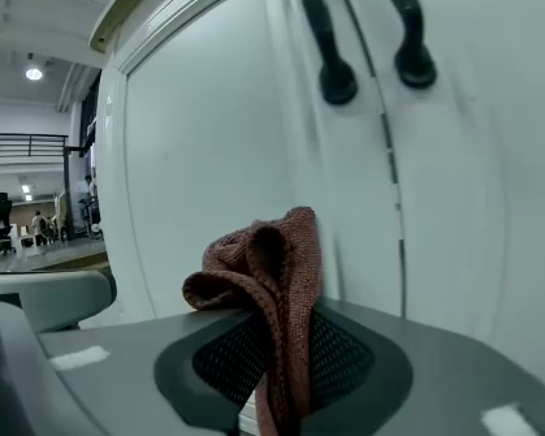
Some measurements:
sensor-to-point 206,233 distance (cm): 14.3
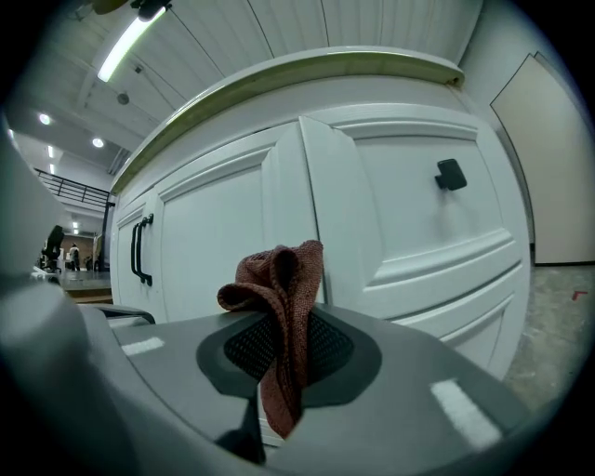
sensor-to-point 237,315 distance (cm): 7.2
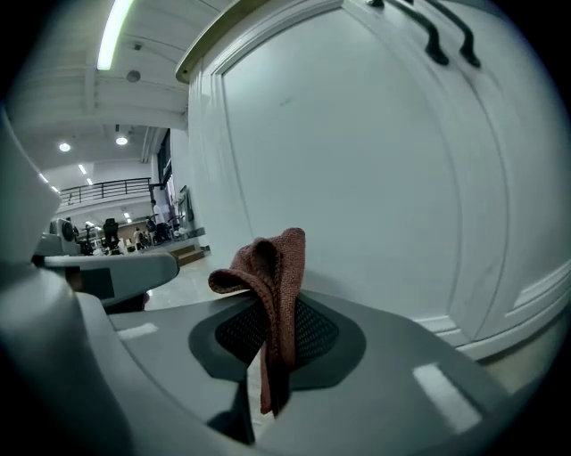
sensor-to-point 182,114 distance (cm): 199.2
